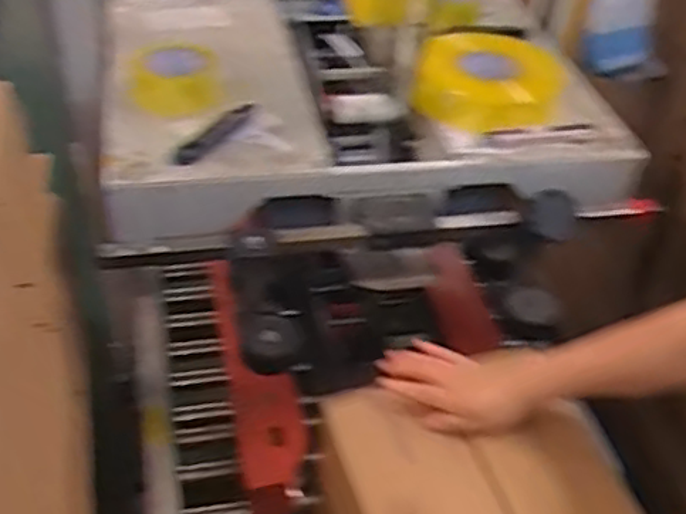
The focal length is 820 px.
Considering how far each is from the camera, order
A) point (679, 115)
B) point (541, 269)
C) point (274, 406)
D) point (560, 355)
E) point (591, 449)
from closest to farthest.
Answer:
point (560, 355), point (591, 449), point (274, 406), point (679, 115), point (541, 269)

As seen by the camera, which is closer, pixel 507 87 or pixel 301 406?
pixel 507 87

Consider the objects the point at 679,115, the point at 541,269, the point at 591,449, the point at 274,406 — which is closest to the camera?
the point at 591,449

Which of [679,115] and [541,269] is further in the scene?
[541,269]

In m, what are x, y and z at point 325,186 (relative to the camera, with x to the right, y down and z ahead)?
(-0.021, -0.087, 1.018)

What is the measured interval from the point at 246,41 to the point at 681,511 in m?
1.062

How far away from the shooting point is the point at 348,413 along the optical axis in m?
0.877

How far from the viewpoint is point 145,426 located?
126.5 centimetres

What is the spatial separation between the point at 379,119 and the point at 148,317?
58.9 centimetres

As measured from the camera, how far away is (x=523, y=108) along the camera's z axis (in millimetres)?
1067

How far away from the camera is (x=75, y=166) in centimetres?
141.3

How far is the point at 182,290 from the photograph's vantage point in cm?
147.1

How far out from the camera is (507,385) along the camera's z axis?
0.856 m

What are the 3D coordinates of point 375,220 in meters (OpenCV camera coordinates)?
(0.040, -0.044, 1.000)

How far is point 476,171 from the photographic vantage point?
104.5cm

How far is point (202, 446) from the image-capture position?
1.235 metres

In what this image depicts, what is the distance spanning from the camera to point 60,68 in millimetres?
1192

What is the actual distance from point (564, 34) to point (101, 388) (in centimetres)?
119.1

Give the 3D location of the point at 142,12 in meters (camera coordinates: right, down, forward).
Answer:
(-0.310, -0.380, 1.280)

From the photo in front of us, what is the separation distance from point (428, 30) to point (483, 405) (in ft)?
1.921

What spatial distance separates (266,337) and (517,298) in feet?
1.116

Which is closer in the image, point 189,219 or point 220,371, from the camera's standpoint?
point 189,219

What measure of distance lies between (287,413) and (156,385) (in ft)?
0.800
